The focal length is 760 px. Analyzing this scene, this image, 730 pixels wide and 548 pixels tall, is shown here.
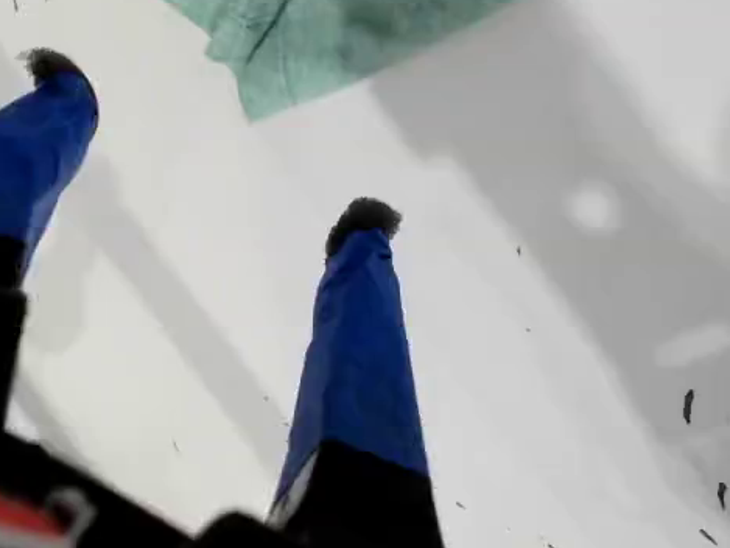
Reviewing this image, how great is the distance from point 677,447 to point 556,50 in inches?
4.64

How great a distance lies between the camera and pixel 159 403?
14.46 inches

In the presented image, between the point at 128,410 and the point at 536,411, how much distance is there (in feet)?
0.744

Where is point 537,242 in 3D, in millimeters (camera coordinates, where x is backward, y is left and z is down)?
(-214, -48, -9)

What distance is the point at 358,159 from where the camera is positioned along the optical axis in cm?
23.8

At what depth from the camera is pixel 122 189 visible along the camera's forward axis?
12.23 inches

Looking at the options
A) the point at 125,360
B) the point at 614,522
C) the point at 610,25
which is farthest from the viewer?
the point at 125,360

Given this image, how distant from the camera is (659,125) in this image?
0.184 metres

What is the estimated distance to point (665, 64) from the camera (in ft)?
0.582

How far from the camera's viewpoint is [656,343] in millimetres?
211

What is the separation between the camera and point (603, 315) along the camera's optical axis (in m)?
0.215

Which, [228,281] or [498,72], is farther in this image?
[228,281]

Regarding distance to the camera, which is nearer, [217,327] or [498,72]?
[498,72]

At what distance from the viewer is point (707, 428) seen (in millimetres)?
216

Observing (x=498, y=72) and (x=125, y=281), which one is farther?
(x=125, y=281)

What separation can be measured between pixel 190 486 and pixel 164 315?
104 mm

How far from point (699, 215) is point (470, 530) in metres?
0.146

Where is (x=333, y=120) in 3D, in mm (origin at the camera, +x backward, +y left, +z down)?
(-239, 10, -48)

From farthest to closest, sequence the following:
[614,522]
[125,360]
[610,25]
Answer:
[125,360]
[614,522]
[610,25]

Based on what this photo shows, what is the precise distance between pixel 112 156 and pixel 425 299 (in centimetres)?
14.7

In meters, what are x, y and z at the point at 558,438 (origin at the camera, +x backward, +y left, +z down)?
(-0.241, -0.060, 0.051)

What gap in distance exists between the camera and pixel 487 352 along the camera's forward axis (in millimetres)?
239

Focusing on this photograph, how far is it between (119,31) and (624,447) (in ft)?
0.731
